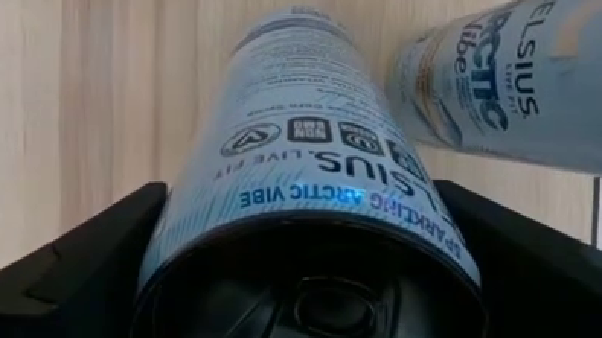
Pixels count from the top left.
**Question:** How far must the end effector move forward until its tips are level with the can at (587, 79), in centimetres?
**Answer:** 1.0 centimetres.

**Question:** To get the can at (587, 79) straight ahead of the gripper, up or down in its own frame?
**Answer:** Up.

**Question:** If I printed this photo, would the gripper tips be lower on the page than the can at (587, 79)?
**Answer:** Yes.

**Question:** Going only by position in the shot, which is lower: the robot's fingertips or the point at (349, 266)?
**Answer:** The point at (349, 266).

